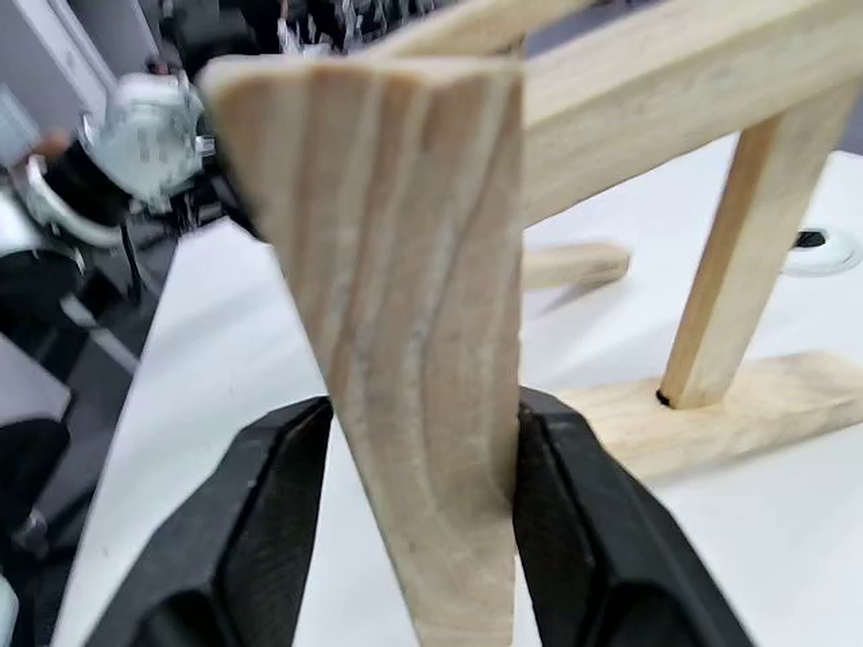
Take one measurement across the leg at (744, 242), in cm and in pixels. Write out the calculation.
Physical size ≈ 12.6 cm
Edge pixels: (674, 408), (804, 103)
Size in the image = √((804 − 674)² + (408 − 103)²) = 332 px
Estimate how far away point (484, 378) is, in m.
0.071
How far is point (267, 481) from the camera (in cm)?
6.4
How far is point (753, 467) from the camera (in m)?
0.188
